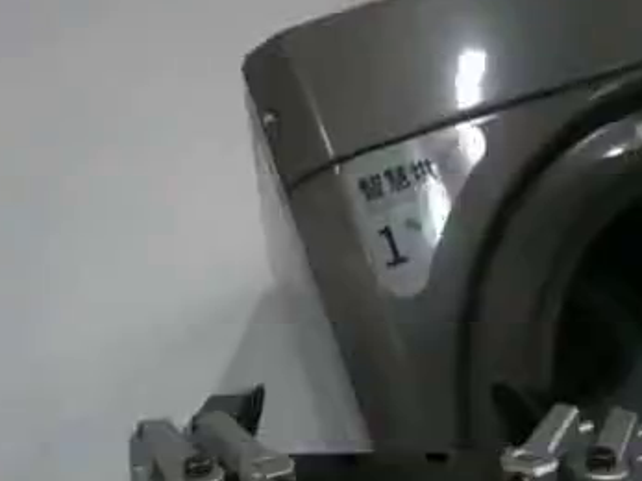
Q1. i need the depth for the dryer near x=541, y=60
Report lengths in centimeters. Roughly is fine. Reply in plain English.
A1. The photo places the dryer near x=541, y=60 at a depth of 52 centimeters.

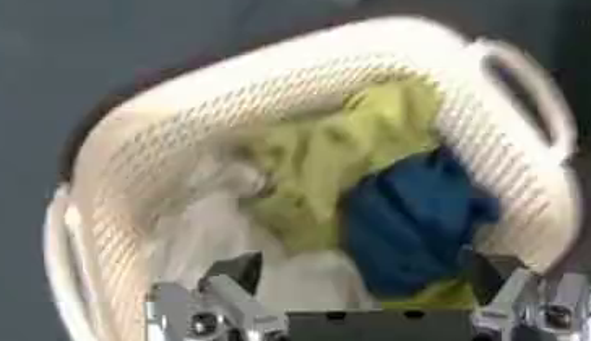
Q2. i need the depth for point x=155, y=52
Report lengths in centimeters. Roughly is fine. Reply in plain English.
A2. The photo places point x=155, y=52 at a depth of 77 centimeters.

